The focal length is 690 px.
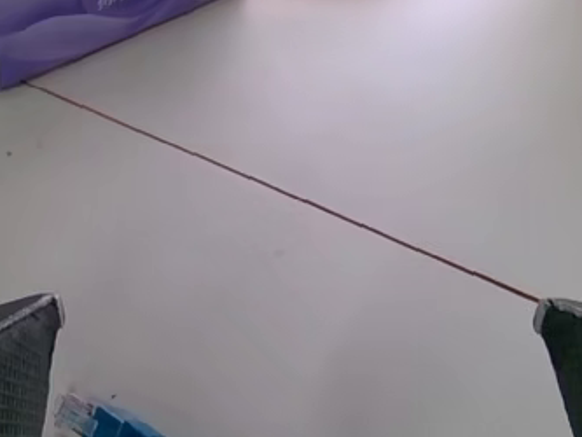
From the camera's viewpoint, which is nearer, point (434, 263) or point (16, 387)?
point (16, 387)

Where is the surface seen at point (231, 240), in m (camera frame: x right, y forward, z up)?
(-0.017, 0.197, -0.006)

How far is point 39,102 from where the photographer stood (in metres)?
0.229

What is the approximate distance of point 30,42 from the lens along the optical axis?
23.2 centimetres

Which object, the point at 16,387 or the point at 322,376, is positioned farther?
the point at 322,376

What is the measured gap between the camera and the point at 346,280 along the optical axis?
0.193m

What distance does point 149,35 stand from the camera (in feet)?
0.862

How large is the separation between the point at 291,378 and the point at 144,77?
129 mm

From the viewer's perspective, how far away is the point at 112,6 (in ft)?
0.832

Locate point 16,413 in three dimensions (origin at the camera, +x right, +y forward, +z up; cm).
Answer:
(-3.2, 7.6, -2.3)

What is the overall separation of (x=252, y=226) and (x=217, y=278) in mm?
23

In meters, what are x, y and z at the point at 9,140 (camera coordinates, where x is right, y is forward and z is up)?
(-0.090, 0.214, 0.025)

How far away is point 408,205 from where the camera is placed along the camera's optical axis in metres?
0.219

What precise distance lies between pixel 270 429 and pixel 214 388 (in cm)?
1.6

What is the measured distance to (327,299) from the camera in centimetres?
18.7

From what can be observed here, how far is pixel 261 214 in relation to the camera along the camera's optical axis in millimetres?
206

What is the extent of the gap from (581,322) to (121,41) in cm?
21.7

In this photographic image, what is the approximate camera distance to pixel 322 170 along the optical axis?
0.224 meters

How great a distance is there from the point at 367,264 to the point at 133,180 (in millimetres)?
74
